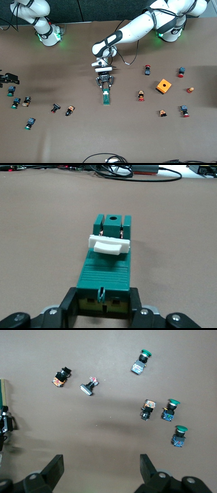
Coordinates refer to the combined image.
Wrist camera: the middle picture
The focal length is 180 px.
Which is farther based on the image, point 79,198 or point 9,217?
point 79,198

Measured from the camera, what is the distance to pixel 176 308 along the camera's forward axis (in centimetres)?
16.2

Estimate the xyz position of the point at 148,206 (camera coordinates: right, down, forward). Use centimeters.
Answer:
(8.3, -8.1, 35.7)

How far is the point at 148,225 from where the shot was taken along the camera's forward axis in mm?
292

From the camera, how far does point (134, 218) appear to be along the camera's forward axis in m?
0.315

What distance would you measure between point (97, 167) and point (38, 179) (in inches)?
7.78

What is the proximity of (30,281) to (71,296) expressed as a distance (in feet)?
0.233

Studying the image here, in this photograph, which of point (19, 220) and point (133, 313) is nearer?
point (133, 313)

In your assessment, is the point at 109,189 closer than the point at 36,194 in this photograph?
No

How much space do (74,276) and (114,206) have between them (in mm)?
201

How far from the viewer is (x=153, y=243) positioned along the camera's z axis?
24.9 centimetres

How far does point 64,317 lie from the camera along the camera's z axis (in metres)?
0.126

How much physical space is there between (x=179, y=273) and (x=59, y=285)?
0.430ft

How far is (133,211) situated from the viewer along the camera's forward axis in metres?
0.335

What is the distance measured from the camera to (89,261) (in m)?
0.170

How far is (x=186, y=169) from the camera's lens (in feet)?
2.257

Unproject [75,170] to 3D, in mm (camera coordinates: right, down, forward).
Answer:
(-116, -266, 619)
